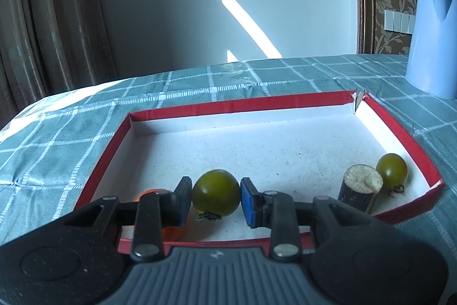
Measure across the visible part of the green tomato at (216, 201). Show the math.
Real span ~ 3.2 cm
Endpoints: (216, 169), (216, 220)
Span in the image = 220 - 169 = 51 px
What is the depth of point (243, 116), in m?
0.298
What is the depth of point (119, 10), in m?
1.032
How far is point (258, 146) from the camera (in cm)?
26.1
